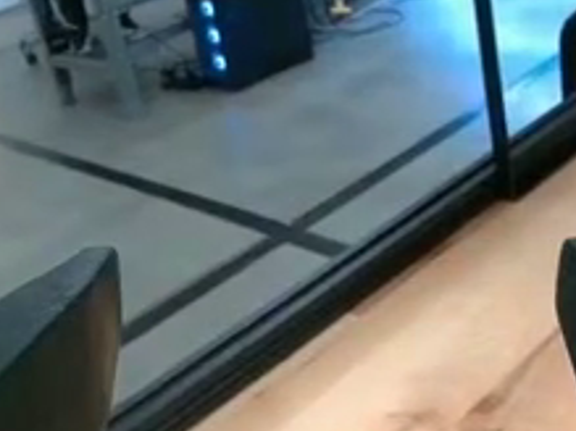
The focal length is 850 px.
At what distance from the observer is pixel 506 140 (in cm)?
50.7

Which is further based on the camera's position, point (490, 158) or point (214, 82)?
point (214, 82)

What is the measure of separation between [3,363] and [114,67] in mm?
3347

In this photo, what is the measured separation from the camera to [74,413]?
89mm

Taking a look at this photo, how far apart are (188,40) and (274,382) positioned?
10.710 ft

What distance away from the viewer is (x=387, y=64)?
3.32 m

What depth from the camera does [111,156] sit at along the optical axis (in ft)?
10.04

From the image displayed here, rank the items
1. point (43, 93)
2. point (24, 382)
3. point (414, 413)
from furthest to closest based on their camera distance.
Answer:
point (43, 93), point (414, 413), point (24, 382)

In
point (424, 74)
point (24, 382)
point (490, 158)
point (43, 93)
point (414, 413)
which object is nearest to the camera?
point (24, 382)

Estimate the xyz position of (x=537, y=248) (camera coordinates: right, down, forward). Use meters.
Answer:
(0.133, 0.017, 0.464)

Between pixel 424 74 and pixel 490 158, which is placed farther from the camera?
pixel 424 74

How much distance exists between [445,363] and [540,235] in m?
0.12

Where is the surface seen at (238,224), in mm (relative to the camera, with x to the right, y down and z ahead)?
(-139, 22, 2339)

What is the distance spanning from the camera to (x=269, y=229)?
7.499 feet

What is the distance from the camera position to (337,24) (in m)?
3.98

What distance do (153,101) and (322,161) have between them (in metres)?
1.18

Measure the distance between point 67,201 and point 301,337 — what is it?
2.45 m

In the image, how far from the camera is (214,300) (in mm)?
2023

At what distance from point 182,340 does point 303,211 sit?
1.946ft

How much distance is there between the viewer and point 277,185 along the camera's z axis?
99.34 inches

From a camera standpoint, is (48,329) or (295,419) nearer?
(48,329)

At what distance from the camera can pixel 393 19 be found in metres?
3.84

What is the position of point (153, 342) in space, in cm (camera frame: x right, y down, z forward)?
(-29.9, 28.0, 191.5)
